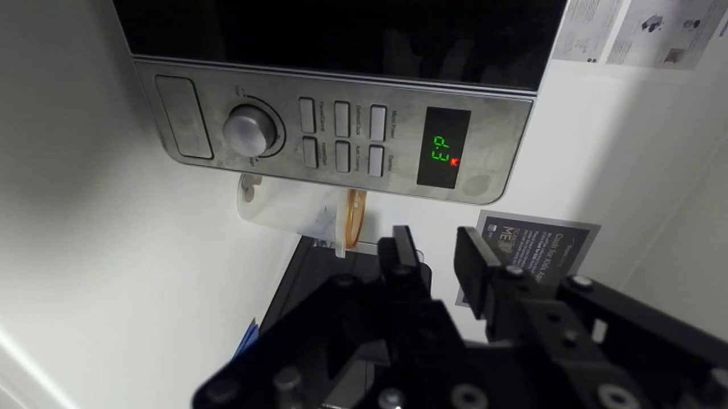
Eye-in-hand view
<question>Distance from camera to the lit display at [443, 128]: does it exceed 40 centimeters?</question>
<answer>no</answer>
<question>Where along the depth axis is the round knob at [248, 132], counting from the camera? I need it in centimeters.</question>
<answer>25.1 centimeters from the camera.</answer>
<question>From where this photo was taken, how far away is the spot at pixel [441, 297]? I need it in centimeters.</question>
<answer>About 106.5 centimeters.</answer>
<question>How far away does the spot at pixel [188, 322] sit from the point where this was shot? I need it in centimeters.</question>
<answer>It's about 40.9 centimeters away.</answer>
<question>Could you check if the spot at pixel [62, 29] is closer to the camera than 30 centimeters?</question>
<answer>yes</answer>
